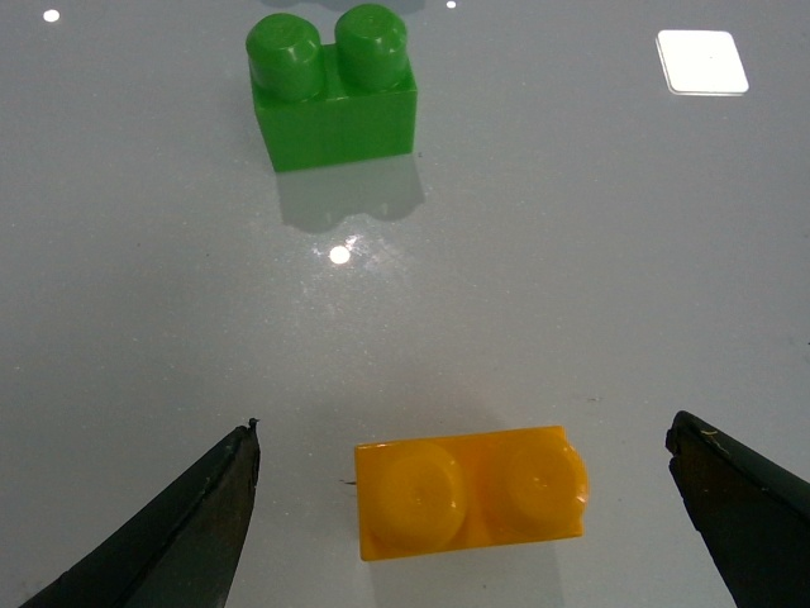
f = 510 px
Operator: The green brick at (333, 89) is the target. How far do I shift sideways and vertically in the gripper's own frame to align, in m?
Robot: Go 0.036m left and 0.046m up.
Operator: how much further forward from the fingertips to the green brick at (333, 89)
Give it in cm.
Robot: Around 13.3cm to go.
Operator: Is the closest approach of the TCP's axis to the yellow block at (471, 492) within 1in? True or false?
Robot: False.
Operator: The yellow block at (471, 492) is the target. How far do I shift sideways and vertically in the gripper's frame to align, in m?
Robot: Move 0.009m right and 0.039m down.
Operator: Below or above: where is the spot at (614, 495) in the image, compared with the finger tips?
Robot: The spot at (614, 495) appears below the finger tips in the image.
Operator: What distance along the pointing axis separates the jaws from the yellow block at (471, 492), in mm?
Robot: 15mm.
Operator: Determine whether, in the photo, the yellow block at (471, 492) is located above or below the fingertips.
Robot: In the photo, the yellow block at (471, 492) is below the fingertips.
